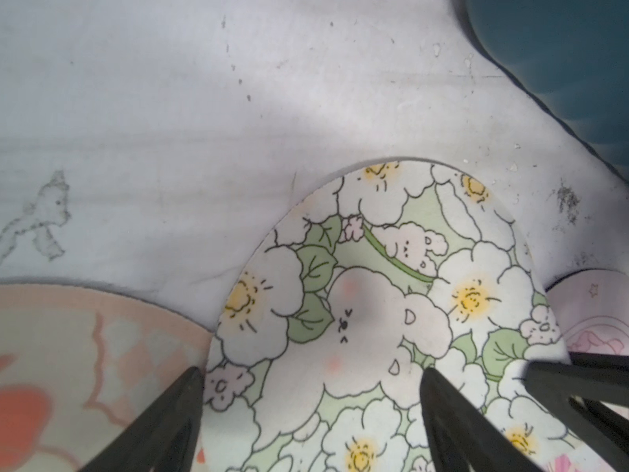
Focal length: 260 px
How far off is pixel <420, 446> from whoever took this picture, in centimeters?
Pixel <420, 446> sits about 12.5cm away.

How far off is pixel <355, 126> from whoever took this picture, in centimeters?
Pixel <355, 126> sits about 10.6cm away.

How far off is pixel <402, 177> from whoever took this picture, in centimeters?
Pixel <402, 177> sits about 11.4cm away.

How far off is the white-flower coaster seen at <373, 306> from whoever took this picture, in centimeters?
The white-flower coaster seen at <373, 306> sits about 11.3cm away.

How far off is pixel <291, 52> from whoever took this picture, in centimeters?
Pixel <291, 52> sits about 9.7cm away.

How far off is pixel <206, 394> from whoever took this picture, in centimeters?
Pixel <206, 394> sits about 9.5cm away.

